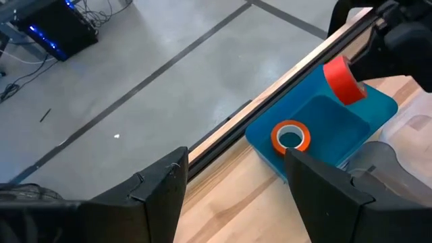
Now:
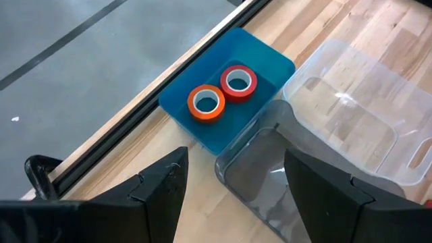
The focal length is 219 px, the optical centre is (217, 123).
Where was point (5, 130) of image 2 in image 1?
[108, 145]
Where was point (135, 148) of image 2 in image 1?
[218, 176]
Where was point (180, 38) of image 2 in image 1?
[256, 69]
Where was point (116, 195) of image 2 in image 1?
on the gripper
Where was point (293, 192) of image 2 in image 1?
on the gripper
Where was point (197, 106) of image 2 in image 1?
[280, 141]
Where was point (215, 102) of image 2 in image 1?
[300, 138]
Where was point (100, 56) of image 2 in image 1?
[184, 86]
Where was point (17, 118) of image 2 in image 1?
[118, 135]
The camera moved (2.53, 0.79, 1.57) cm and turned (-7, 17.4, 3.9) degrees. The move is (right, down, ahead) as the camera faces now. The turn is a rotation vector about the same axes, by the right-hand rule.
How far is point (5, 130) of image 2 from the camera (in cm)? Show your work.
Same point in image 1: (108, 145)
Lens distortion: small
Corrected for the turn = (108, 145) rotated by (7, -17.4, -3.9) degrees = (9, 132)
Disparity in x = 9 - 5 = 4 px, too small to triangulate
Estimated depth ≈ 128.9 cm
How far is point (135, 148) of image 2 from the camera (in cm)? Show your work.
Same point in image 1: (218, 176)
Lens distortion: small
Corrected for the turn = (218, 176) rotated by (7, -17.4, -3.9) degrees = (153, 152)
Disparity in x = 153 - 135 = 18 px
Pixels from centre = 153 - 217 = -64 px
Depth = (focal length * move right - pixels from centre * move ahead) / disparity = (219 * 2.53 - (-64) * 1.57) / 18 = (554.07 - (-100.48)) / 18 = 654.55 / 18 = 36.4 cm
